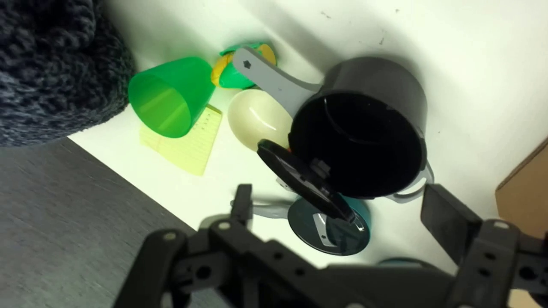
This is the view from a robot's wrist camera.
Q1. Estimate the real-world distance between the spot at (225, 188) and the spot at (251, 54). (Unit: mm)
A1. 286 mm

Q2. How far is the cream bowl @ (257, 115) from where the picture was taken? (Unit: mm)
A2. 383 mm

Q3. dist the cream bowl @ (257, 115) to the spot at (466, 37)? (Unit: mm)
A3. 223 mm

